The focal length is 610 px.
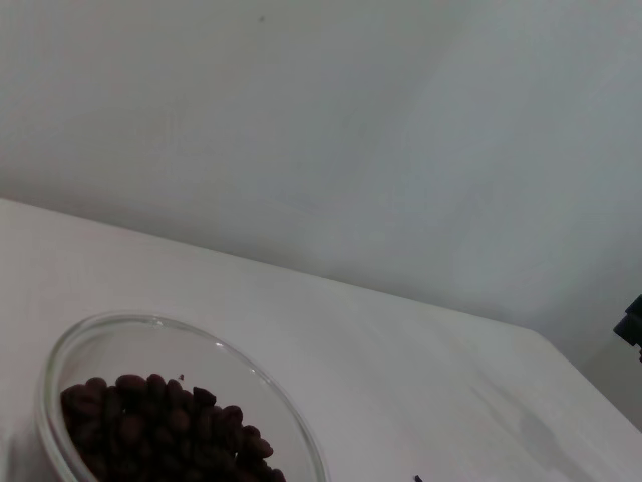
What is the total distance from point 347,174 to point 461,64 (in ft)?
0.393

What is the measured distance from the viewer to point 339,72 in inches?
16.44

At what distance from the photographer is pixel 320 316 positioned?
46.8 cm

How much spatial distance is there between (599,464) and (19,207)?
0.546 metres

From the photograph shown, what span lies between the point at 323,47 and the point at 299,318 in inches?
7.41

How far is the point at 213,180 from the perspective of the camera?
0.420m

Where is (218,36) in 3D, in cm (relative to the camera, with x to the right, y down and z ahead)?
(-5.6, -12.0, 35.7)

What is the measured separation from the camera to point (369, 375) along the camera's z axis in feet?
1.446

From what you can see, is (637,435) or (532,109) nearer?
(532,109)

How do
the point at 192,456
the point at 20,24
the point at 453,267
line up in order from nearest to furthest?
the point at 192,456
the point at 20,24
the point at 453,267

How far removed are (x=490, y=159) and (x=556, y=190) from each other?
5.09 inches

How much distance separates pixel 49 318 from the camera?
28.7 cm

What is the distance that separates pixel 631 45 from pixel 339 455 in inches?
17.90

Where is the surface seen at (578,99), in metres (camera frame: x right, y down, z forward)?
(0.243, -0.133, 0.569)

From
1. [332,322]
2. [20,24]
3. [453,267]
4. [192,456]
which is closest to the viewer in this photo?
[192,456]

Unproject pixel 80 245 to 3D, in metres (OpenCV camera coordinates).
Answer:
(-0.133, 0.001, 0.350)

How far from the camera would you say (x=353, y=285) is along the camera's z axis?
0.585 metres

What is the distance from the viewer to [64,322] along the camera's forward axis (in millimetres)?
291

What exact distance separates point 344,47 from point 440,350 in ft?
0.980

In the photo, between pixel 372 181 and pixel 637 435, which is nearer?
pixel 372 181

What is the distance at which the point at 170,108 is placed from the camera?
1.213 ft

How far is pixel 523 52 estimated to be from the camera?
1.626 ft

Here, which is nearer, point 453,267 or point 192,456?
point 192,456
